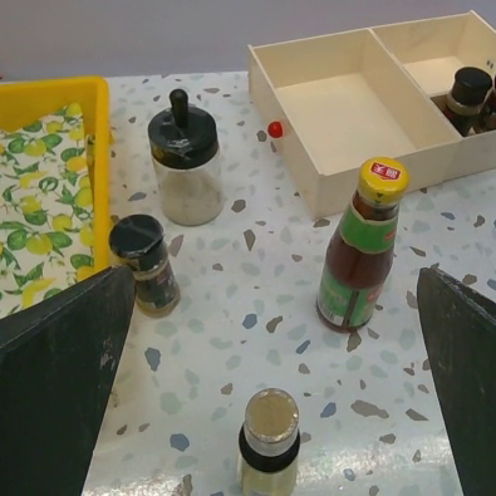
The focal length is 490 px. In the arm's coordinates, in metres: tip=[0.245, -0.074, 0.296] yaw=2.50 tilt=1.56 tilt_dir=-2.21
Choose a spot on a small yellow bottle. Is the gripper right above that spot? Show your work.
Small yellow bottle: at (270, 432)
Going straight down, the gripper lands at: (268, 419)
Offset right in the image ≈ 0.002 m
Offset up in the image ≈ -0.006 m
Image right, in the arm's axes = (cos(yaw), sin(yaw)) = (cos(2.50), sin(2.50)) = (-0.801, 0.598)
Image up, in the arm's axes = (-sin(yaw), cos(yaw)) = (-0.598, -0.801)
Move = offset right × image right + offset up × image up = 0.002 × (-0.801, 0.598) + (-0.006) × (-0.598, -0.801) = (0.002, 0.006) m
New position = tip + move = (0.245, -0.074) + (0.002, 0.006) = (0.247, -0.068) m
Distance to move = √(0.002² + 0.006²) = 0.006 m
Lined up (within 0.02 m)? 0.006 < 0.02, so yes
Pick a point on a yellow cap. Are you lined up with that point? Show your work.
Yellow cap: at (384, 176)
Going straight down, the gripper lands at: (268, 419)
Offset right in the image ≈ 0.069 m
Offset up in the image ≈ 0.136 m
Image right, in the arm's axes = (cos(yaw), sin(yaw)) = (cos(2.50), sin(2.50)) = (-0.801, 0.598)
Image up, in the arm's axes = (-sin(yaw), cos(yaw)) = (-0.598, -0.801)
Move = offset right × image right + offset up × image up = 0.069 × (-0.801, 0.598) + 0.136 × (-0.598, -0.801) = (-0.137, -0.068) m
New position = tip + move = (0.245, -0.074) + (-0.137, -0.068) = (0.108, -0.142) m
Distance to move = √((-0.137)² + (-0.068)²) = 0.153 m
Lined up (within 0.02 m)? 0.153 ≥ 0.02, so no
